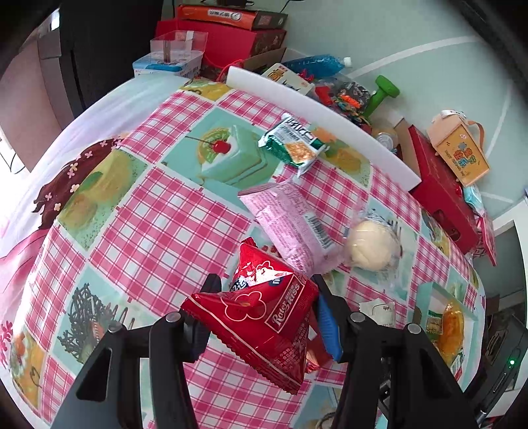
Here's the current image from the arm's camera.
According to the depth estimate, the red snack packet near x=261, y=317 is 0.071 m from the camera.
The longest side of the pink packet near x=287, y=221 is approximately 0.104 m.
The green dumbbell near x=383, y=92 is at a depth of 0.383 m.
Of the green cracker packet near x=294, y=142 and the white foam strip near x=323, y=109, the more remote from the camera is the white foam strip.
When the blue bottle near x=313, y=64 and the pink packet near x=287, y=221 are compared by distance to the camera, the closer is the pink packet.
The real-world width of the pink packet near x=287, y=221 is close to 0.047 m.
